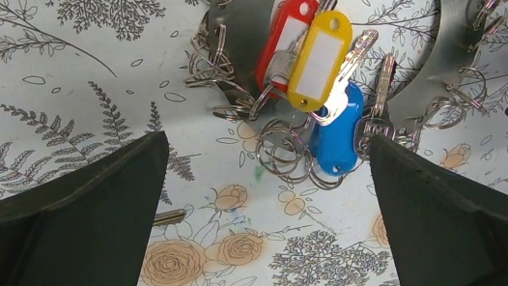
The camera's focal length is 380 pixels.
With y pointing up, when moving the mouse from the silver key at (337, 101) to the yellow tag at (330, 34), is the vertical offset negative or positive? positive
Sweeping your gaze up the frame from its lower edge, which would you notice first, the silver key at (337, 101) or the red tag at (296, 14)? the silver key
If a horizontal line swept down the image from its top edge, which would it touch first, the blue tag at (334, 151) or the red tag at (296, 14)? the red tag
